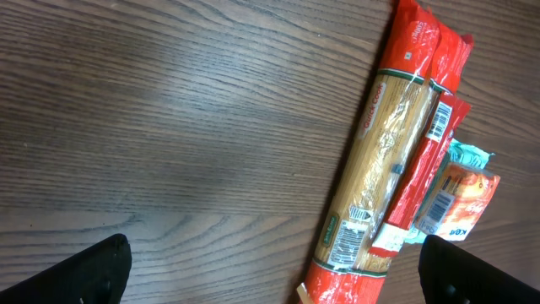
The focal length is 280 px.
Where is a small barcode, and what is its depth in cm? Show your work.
Position in the image: (441, 117)
Edges: (433, 139), (446, 105)
Apparent span = sqrt((446 - 433)^2 + (139 - 105)^2) = 36 px
Physical span: about 3.2 cm
Distance = focal length * physical span / apparent span = 280 * 3.2 / 36 = 24.9 cm
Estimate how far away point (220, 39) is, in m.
0.20
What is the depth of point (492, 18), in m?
0.29
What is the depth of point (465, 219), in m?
0.26
